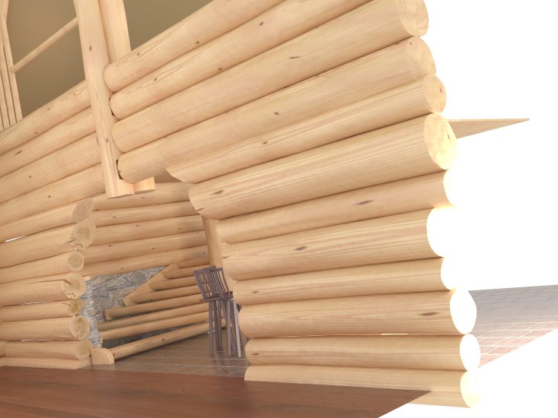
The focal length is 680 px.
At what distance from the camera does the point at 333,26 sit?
6.64 m

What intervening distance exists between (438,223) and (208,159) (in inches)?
124

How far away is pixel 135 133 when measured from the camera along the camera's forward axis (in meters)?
9.29

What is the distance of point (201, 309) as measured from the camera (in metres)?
13.3

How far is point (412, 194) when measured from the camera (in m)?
6.25

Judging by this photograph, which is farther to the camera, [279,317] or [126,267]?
[126,267]

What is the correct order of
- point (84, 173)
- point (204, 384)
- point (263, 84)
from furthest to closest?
1. point (84, 173)
2. point (204, 384)
3. point (263, 84)

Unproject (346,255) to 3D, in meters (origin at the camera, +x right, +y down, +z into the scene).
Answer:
(0.68, 0.47, 6.75)

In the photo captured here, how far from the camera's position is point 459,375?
596cm

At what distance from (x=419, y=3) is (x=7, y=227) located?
9.39 meters

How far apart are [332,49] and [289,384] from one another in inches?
140

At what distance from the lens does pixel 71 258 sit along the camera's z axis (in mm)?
11269

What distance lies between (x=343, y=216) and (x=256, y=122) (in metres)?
1.52

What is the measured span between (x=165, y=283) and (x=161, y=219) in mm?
1438

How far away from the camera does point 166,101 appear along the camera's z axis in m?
8.72

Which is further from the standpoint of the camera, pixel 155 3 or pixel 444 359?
pixel 155 3

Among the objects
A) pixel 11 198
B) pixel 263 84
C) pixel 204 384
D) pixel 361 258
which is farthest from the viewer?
pixel 11 198

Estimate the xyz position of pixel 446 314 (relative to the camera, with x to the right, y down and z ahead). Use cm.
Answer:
(148, 93, 597)

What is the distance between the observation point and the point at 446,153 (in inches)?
242

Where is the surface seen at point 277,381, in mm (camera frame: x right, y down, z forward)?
(-17, 1950, 7537)

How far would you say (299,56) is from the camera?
697cm

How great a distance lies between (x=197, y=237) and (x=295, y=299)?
7.63 m

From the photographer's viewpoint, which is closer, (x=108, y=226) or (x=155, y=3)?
(x=108, y=226)
